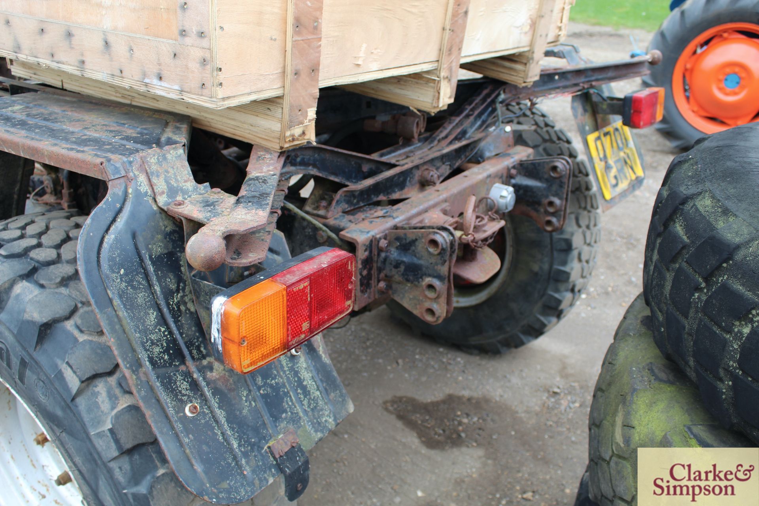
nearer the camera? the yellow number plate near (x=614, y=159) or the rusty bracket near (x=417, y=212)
I'd say the rusty bracket.
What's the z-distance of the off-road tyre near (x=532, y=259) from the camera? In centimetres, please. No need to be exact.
Roughly 308 centimetres from the viewpoint.
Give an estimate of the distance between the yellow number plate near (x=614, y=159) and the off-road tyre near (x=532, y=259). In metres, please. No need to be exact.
Somewhere around 0.40 metres.
